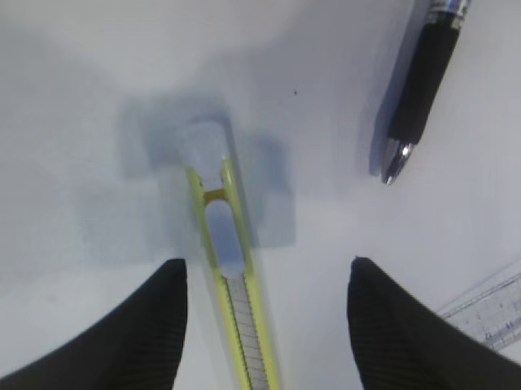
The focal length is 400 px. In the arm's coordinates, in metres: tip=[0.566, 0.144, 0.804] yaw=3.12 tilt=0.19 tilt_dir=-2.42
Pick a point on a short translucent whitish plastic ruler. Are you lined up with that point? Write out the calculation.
Short translucent whitish plastic ruler: pixel (485, 313)
Where the gripper would land: (256, 247)
Gap right in the image ≈ 0.097 m
Gap up in the image ≈ -0.034 m
Image right, in the arm's axes = (cos(yaw), sin(yaw)) = (cos(3.12), sin(3.12)) = (-1.000, 0.022)
Image up, in the arm's axes = (-sin(yaw), cos(yaw)) = (-0.022, -1.000)
Move = gap right · image right + gap up · image up = 0.097 · (-1.000, 0.022) + (-0.034) · (-0.022, -1.000) = (-0.096, 0.036) m
Goal = tip + move = (0.566, 0.144) + (-0.096, 0.036) = (0.470, 0.180) m
Length of the move = √((-0.096)² + 0.036²) = 0.103 m
Lined up (within 0.02 m)? 0.103 ≥ 0.02, so no
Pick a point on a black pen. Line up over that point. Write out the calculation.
Black pen: pixel (440, 32)
Where the gripper would land: (256, 247)
Gap right in the image ≈ 0.058 m
Gap up in the image ≈ 0.075 m
Image right, in the arm's axes = (cos(yaw), sin(yaw)) = (cos(3.12), sin(3.12)) = (-1.000, 0.022)
Image up, in the arm's axes = (-sin(yaw), cos(yaw)) = (-0.022, -1.000)
Move = gap right · image right + gap up · image up = 0.058 · (-1.000, 0.022) + 0.075 · (-0.022, -1.000) = (-0.060, -0.074) m
Goal = tip + move = (0.566, 0.144) + (-0.060, -0.074) = (0.506, 0.070) m
Length of the move = √((-0.060)² + (-0.074)²) = 0.095 m
Lined up already (within 0.02 m)? 0.095 ≥ 0.02, so no
